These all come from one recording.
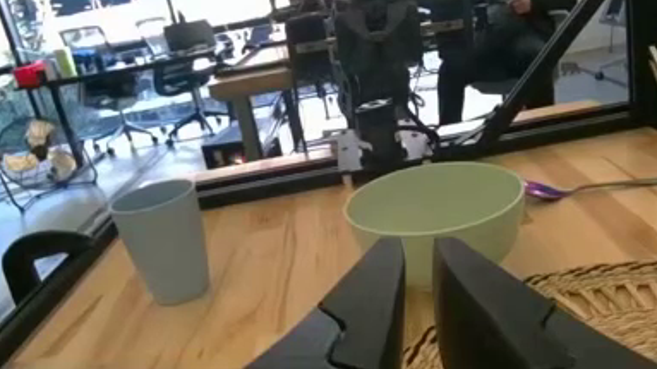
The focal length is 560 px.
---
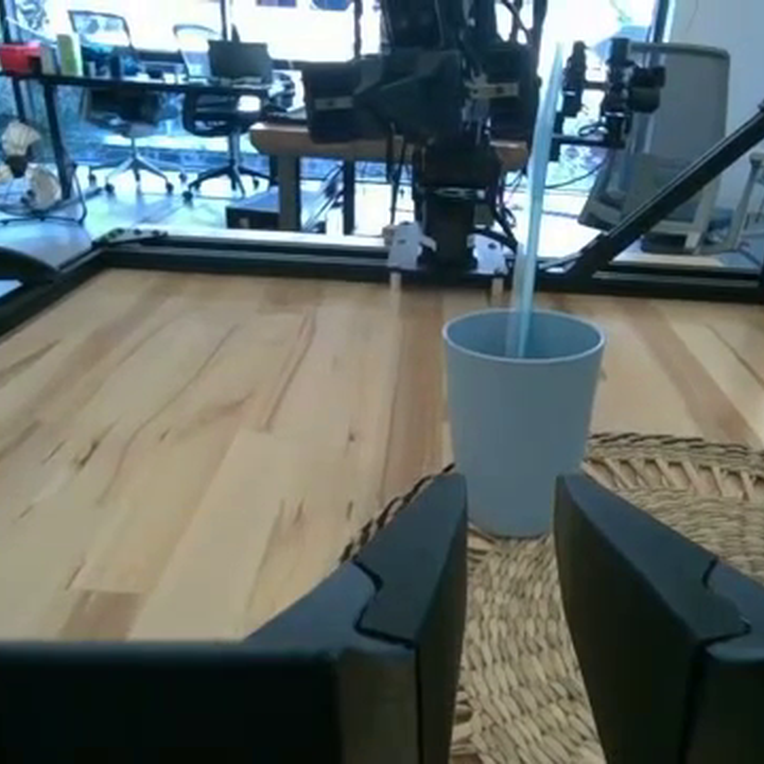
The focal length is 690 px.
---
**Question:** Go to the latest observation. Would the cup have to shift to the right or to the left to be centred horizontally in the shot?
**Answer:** Left

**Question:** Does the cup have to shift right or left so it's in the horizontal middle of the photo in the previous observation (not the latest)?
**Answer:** Right

